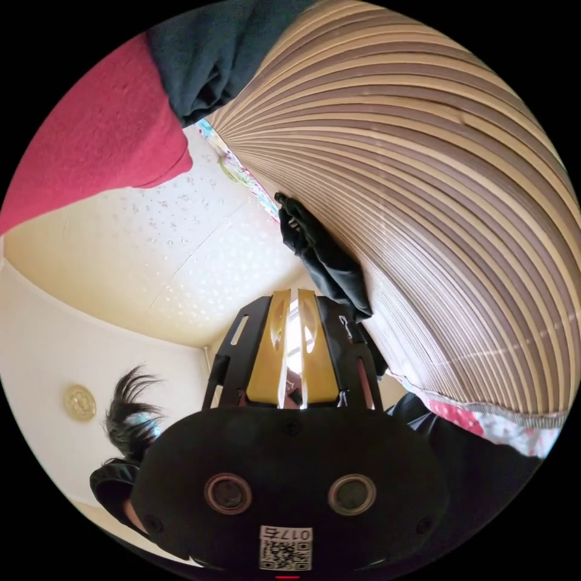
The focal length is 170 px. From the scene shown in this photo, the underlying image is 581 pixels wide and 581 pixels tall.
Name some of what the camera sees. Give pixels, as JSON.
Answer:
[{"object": "mat", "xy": [435, 181]}]

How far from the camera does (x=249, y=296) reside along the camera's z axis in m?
2.457
